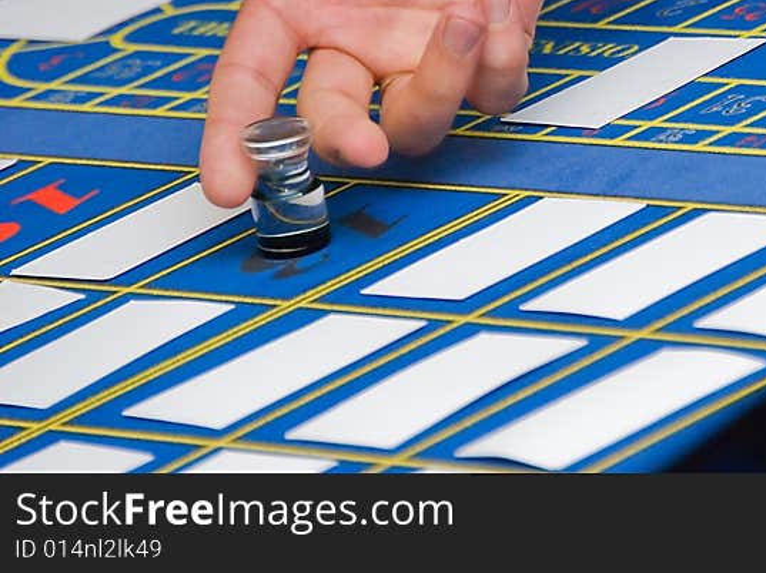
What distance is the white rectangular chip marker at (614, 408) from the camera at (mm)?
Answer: It's about 839 mm away.
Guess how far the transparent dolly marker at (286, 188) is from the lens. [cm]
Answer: I'd say 94.6 cm.
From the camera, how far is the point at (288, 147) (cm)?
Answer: The point at (288, 147) sits about 94.0 cm away.
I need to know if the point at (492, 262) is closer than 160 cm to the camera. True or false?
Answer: True.
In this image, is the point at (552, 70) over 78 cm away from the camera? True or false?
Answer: True.
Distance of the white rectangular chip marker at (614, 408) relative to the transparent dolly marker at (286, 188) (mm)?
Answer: Roughly 164 mm.
